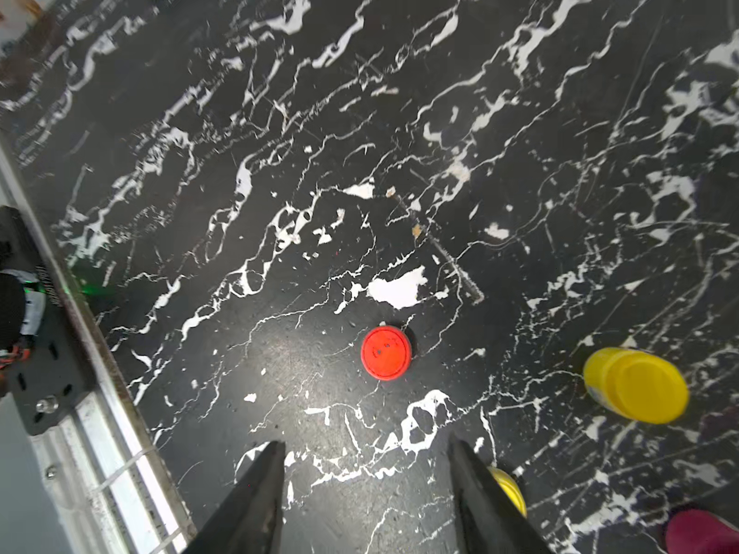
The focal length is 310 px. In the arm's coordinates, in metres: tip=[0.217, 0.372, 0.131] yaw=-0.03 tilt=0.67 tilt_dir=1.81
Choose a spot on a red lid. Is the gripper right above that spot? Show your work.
Red lid: at (385, 353)
Spot straight below the gripper: (405, 394)
Gap right in the picture ≈ -0.012 m
Gap up in the picture ≈ 0.025 m
Picture right, in the arm's axes = (cos(yaw), sin(yaw)) = (cos(-0.03), sin(-0.03)) = (1.000, -0.030)
Picture up, in the arm's axes = (-sin(yaw), cos(yaw)) = (0.030, 1.000)
Move = gap right * picture right + gap up * picture up = -0.012 * (1.000, -0.030) + 0.025 * (0.030, 1.000) = (-0.011, 0.025) m
New position = tip + move = (0.217, 0.372) + (-0.011, 0.025) = (0.206, 0.397) m
Distance to move = sqrt((-0.011)^2 + 0.025^2) = 0.027 m
Lined up (within 0.02 m)? 0.027 >= 0.02, so no
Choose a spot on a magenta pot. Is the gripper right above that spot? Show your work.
Magenta pot: at (705, 532)
Spot straight below the gripper: (405, 394)
Gap right in the picture ≈ 0.151 m
Gap up in the picture ≈ -0.054 m
Picture right, in the arm's axes = (cos(yaw), sin(yaw)) = (cos(-0.03), sin(-0.03)) = (1.000, -0.030)
Picture up, in the arm's axes = (-sin(yaw), cos(yaw)) = (0.030, 1.000)
Move = gap right * picture right + gap up * picture up = 0.151 * (1.000, -0.030) + (-0.054) * (0.030, 1.000) = (0.149, -0.059) m
New position = tip + move = (0.217, 0.372) + (0.149, -0.059) = (0.366, 0.313) m
Distance to move = sqrt(0.149^2 + (-0.059)^2) = 0.160 m
Lined up (within 0.02 m)? 0.160 >= 0.02, so no
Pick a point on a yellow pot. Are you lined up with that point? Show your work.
Yellow pot: at (632, 383)
Spot straight below the gripper: (405, 394)
Gap right in the picture ≈ 0.117 m
Gap up in the picture ≈ 0.015 m
Picture right, in the arm's axes = (cos(yaw), sin(yaw)) = (cos(-0.03), sin(-0.03)) = (1.000, -0.030)
Picture up, in the arm's axes = (-sin(yaw), cos(yaw)) = (0.030, 1.000)
Move = gap right * picture right + gap up * picture up = 0.117 * (1.000, -0.030) + 0.015 * (0.030, 1.000) = (0.117, 0.011) m
New position = tip + move = (0.217, 0.372) + (0.117, 0.011) = (0.334, 0.383) m
Distance to move = sqrt(0.117^2 + 0.011^2) = 0.118 m
Lined up (within 0.02 m)? 0.118 >= 0.02, so no
